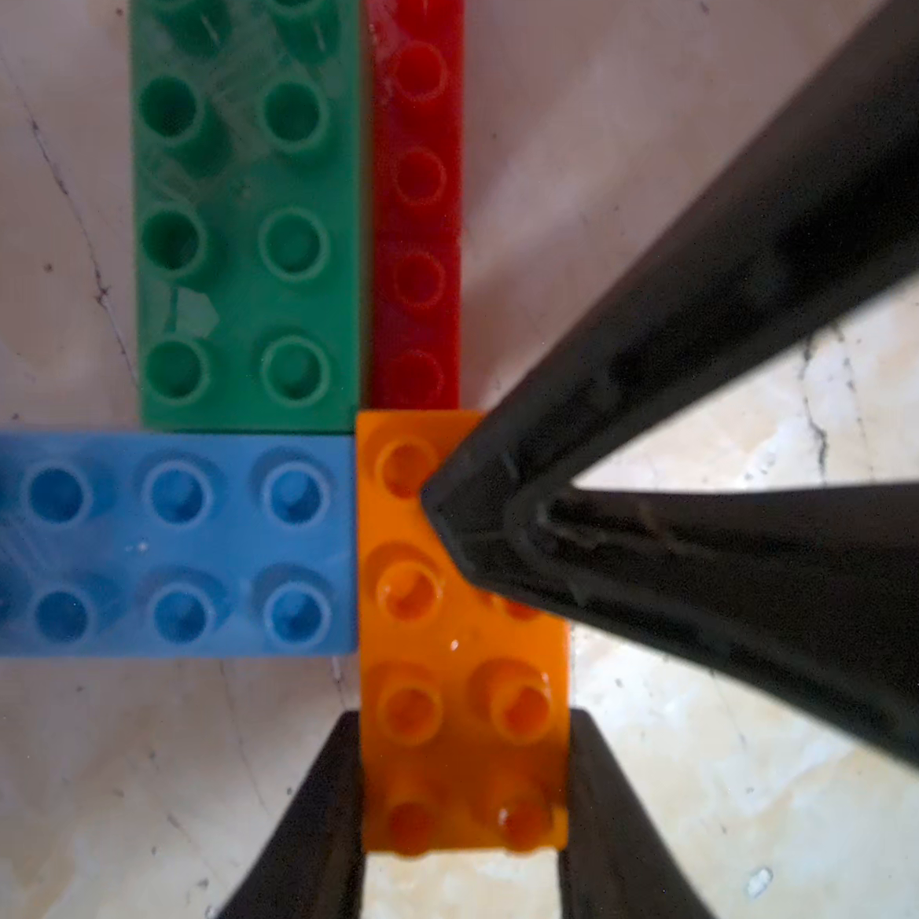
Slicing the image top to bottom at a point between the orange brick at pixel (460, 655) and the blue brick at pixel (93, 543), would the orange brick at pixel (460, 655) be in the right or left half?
right

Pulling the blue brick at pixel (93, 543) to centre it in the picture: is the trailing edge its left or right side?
left

